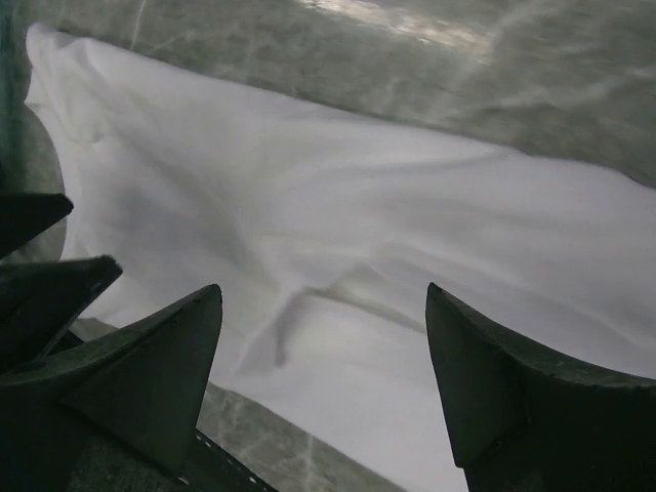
- Pixel (217,144) farther than pixel (103,341) by? Report lengths in cm.
- 17 cm
- How far back is pixel (58,70) relative to pixel (181,44), as seen by the camera? Report lengths in cm.
- 6 cm
- Tell me the distance from the viewpoint to pixel (554,453). Report lengths in cm.
- 6 cm
